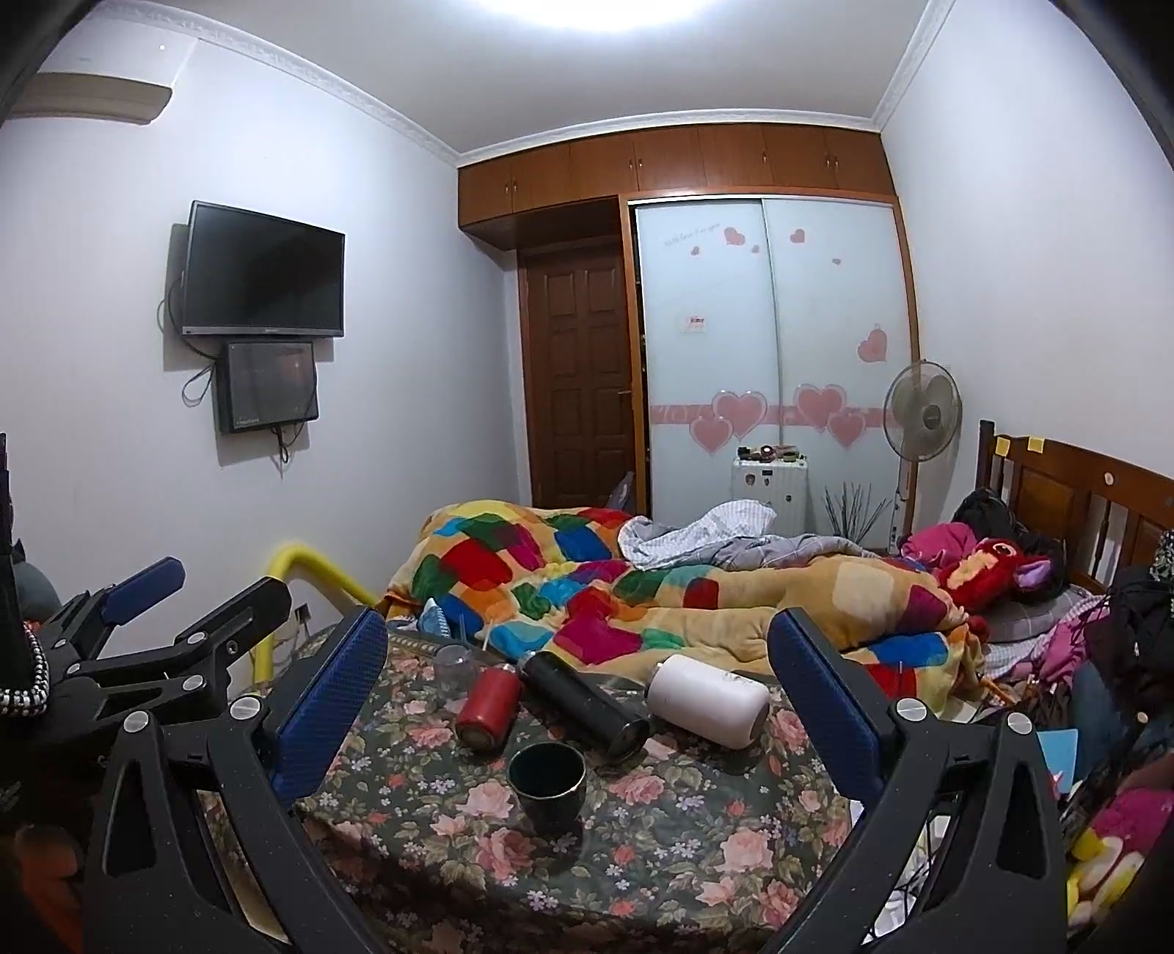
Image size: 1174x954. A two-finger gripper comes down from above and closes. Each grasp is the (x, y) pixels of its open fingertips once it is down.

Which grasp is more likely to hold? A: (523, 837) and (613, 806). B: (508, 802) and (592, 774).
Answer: B

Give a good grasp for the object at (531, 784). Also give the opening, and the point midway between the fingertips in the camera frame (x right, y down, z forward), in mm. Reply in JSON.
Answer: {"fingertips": [[504, 793], [595, 778]], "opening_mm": 90, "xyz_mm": [-21, 290, 369]}

